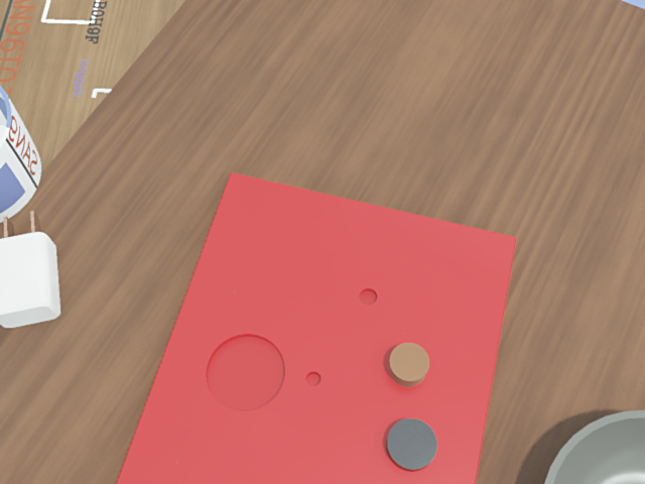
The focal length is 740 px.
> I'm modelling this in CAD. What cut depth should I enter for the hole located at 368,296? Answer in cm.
0.3 cm
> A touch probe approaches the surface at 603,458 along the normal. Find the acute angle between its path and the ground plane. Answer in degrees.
48°
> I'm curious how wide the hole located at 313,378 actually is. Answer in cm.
0.7 cm
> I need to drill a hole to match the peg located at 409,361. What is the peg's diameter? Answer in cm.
1.7 cm
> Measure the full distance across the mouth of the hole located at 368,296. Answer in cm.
0.8 cm
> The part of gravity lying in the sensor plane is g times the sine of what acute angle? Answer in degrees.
26°
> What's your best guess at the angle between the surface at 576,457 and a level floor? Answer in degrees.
57°
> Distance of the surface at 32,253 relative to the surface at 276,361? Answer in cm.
12.1 cm
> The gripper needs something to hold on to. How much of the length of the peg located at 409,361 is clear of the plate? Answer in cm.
1.0 cm
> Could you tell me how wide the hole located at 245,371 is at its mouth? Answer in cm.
3.5 cm
